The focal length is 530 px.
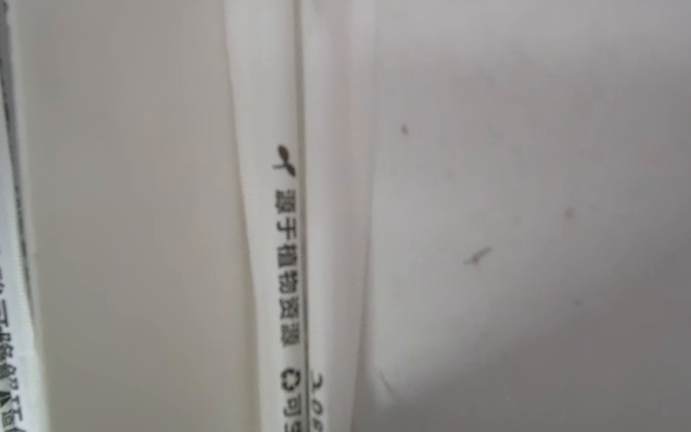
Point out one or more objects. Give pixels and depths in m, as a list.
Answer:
- white tray [643,171]: 0.071 m

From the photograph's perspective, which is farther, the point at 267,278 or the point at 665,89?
the point at 267,278

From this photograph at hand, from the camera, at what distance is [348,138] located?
0.282 feet

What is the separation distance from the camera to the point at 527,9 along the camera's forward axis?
75mm

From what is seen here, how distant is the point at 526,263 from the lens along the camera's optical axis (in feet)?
0.258

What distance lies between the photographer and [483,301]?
3.23 inches

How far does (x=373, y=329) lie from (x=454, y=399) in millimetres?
17

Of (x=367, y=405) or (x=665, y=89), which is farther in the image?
(x=367, y=405)

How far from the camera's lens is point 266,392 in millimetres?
96

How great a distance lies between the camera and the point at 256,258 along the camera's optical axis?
94 millimetres

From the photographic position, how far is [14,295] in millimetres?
125

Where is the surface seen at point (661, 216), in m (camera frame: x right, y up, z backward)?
(0.041, 0.000, -0.071)

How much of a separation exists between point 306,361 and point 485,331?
3.1cm

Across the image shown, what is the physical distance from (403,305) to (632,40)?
47 millimetres

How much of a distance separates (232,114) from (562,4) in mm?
53

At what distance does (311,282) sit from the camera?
9.0 centimetres

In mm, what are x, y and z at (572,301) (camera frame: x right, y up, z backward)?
(32, -11, -77)
